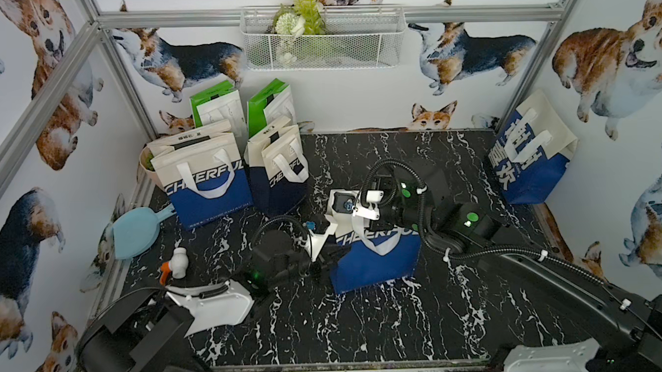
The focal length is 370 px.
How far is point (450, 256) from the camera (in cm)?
52.1
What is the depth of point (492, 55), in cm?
107.0
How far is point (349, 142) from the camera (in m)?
1.22
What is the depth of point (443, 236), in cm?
53.3
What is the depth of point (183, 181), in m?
0.88
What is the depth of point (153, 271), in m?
0.94
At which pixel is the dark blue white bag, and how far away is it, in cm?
(278, 176), 90.1 cm
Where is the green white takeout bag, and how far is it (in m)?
(220, 104), 0.966 m
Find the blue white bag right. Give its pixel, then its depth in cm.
(527, 145), 96.5 cm
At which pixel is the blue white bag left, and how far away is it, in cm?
(201, 171), 90.4 cm
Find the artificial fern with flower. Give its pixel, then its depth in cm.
(290, 26), 84.3 cm
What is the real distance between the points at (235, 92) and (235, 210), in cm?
32.5
